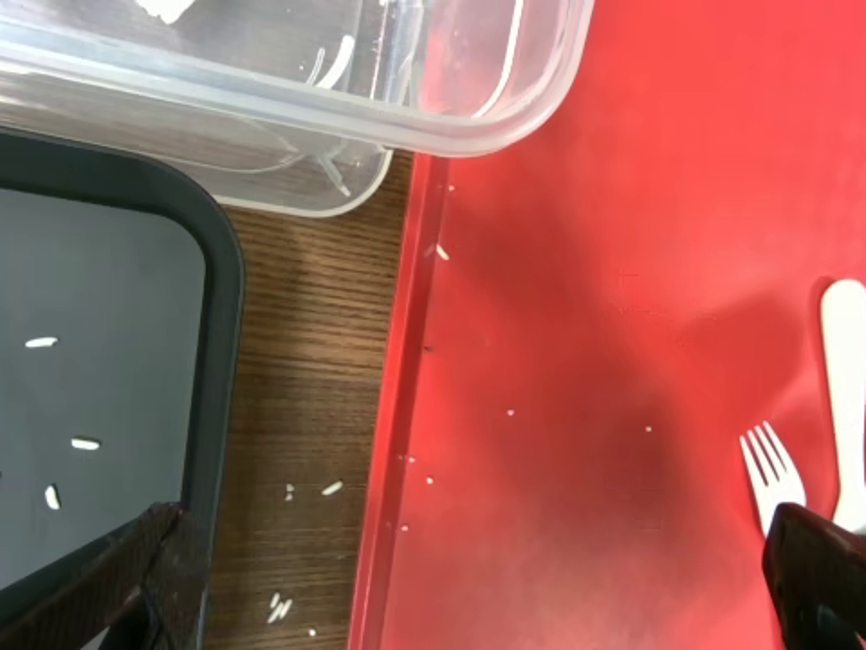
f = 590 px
How far do the fingertips need to slide left or right to match up with the white plastic fork near (776, 484)?
[A] 12.8 cm to the right
[B] 12.8 cm to the left
Answer:
[A]
distance left right from fingers to the red tray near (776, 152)?
[A] 12.0 cm to the right
[B] 12.0 cm to the left
Answer:
[A]
Would the hand remain short of the white plastic fork near (776, 484) following a 8.9 cm forward move along its axis?
[A] No
[B] Yes
Answer:
[B]
In the wrist cam view, is the red tray up or down from where the gripper points, and by how much?
[A] 3.1 cm down
[B] 3.1 cm up
Answer:
[B]
How far ahead of the fingertips, along the approach axis, is the red tray?
[A] 30.6 cm
[B] 53.2 cm
[C] 17.6 cm
[D] 10.1 cm
Answer:
[C]
